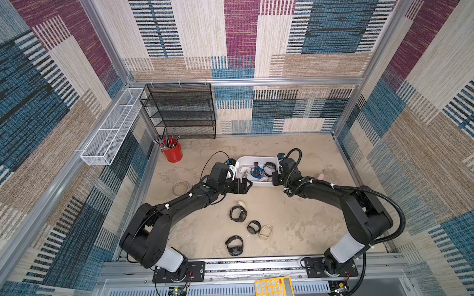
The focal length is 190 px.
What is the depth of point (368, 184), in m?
0.980
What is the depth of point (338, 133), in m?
1.240
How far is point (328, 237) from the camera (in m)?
0.835
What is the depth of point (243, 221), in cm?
87.1
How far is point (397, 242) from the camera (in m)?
0.812
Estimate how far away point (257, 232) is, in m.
0.842
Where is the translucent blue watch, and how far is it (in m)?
(258, 172), 1.037 m
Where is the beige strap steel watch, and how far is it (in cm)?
(241, 203), 88.6 cm
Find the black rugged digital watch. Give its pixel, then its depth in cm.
(268, 164), 102.4 cm
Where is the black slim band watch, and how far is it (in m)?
(254, 227), 0.866 m
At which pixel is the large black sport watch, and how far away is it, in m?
(243, 216), 0.856 m
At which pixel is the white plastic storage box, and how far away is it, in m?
(252, 169), 1.025 m
